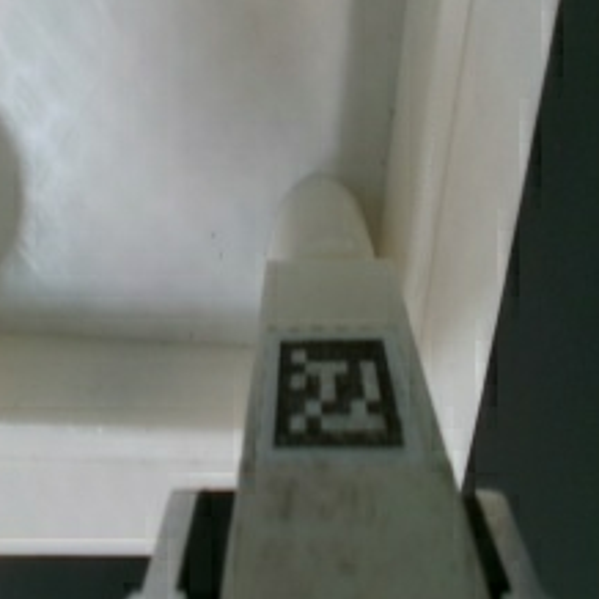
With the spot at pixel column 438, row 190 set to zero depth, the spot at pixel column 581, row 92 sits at 2.5cm.
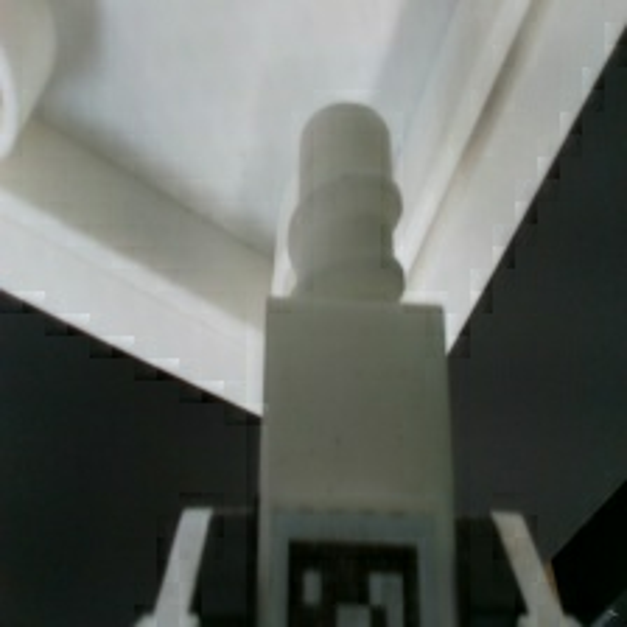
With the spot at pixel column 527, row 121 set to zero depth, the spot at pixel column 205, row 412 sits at 9.7cm.
